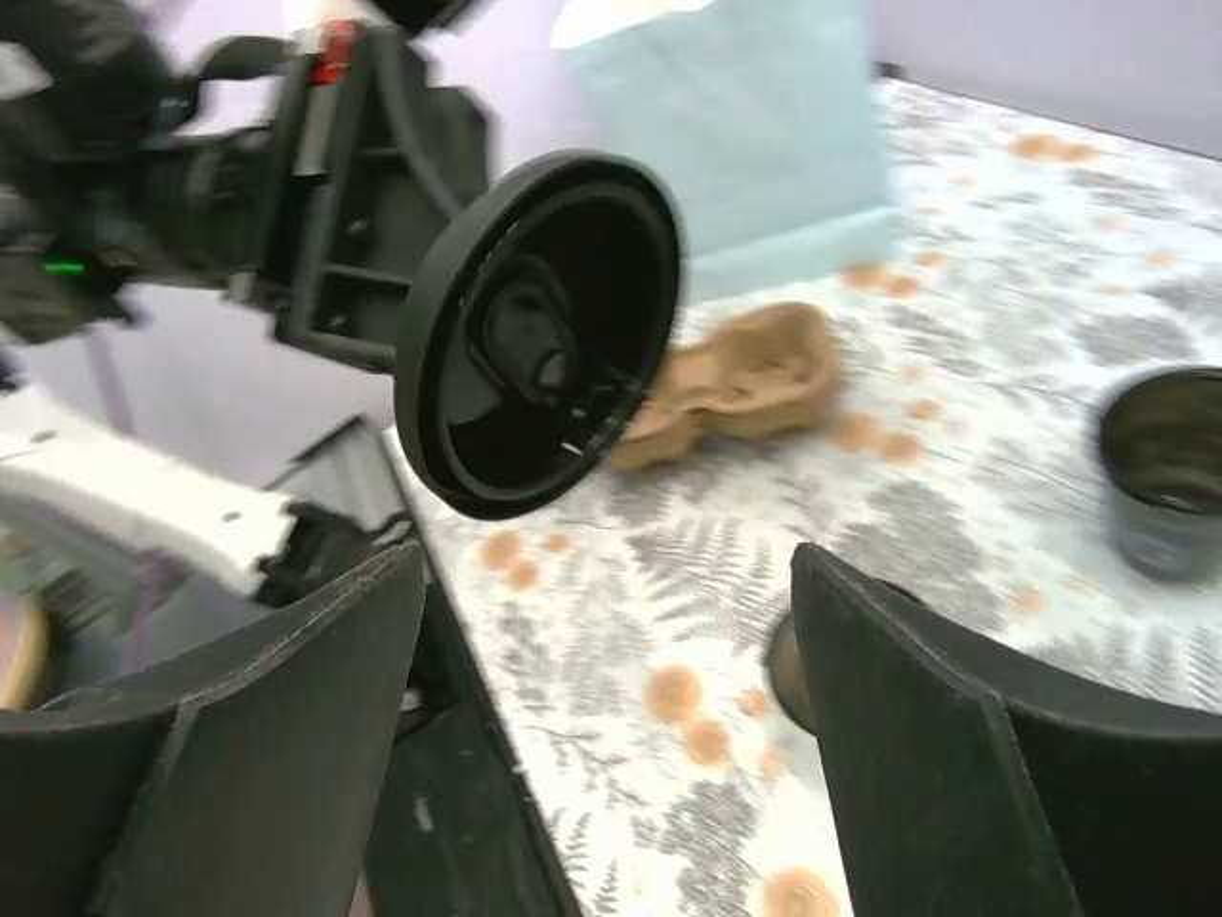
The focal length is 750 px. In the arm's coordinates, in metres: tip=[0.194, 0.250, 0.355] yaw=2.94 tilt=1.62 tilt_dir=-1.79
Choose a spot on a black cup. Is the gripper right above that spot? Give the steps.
Black cup: pixel (1159, 428)
Where the gripper would land: below the picture
Offset right in the picture ≈ 0.211 m
Offset up in the picture ≈ 0.208 m
Picture right, in the arm's axes = (cos(yaw), sin(yaw)) = (cos(2.94), sin(2.94)) = (-0.980, 0.200)
Picture up, in the arm's axes = (-sin(yaw), cos(yaw)) = (-0.200, -0.980)
Move = offset right × picture right + offset up × picture up = 0.211 × (-0.980, 0.200) + 0.208 × (-0.200, -0.980) = (-0.248, -0.162) m
Target = tip + move = (0.194, 0.250) + (-0.248, -0.162) = (-0.054, 0.088) m
Length of the move = √((-0.248)² + (-0.162)²) = 0.296 m
Lined up (within 0.02 m)? 0.296 ≥ 0.02, so no
